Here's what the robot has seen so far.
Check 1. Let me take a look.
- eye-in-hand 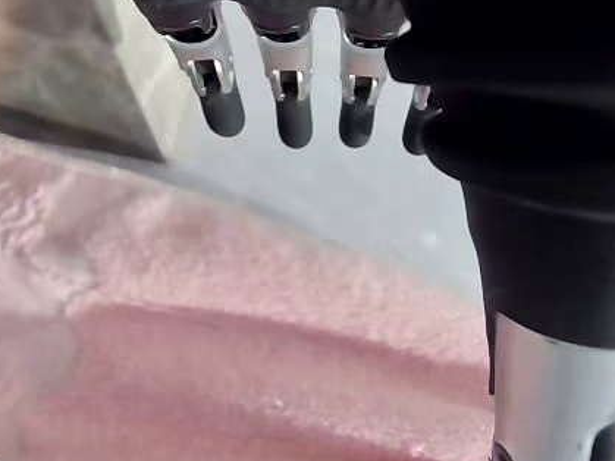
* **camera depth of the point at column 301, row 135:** 182 mm.
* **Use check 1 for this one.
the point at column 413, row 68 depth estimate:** 69 mm.
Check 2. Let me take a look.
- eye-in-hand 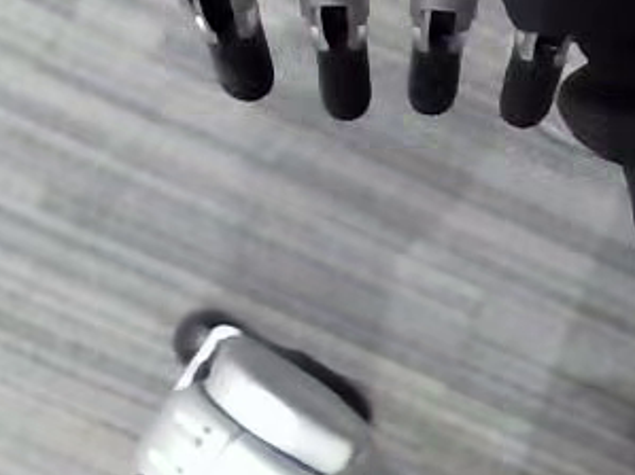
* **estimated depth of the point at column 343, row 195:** 628 mm.
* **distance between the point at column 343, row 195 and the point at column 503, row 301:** 189 mm.
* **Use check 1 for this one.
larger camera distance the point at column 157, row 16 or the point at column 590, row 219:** The point at column 157, row 16.
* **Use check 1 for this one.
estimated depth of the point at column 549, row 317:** 77 mm.
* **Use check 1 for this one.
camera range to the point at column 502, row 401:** 97 mm.
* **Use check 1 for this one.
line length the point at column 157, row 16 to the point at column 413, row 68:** 75 mm.
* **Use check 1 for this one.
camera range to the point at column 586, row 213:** 62 mm.
